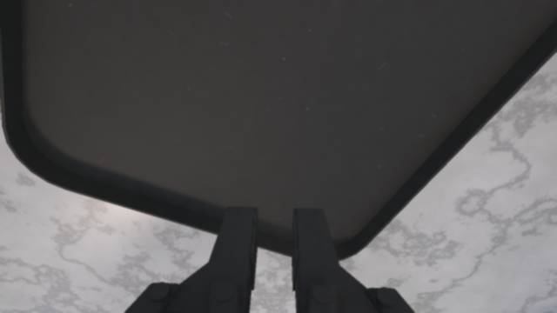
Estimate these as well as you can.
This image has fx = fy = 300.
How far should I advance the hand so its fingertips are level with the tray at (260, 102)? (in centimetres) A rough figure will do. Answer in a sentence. I'd say 11 cm.
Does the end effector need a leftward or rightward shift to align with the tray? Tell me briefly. Looks like left.
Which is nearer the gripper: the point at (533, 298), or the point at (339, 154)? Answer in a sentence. It would be the point at (339, 154).
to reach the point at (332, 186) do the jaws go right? Yes.
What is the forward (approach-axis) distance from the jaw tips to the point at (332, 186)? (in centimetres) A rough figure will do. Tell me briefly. 11 cm.
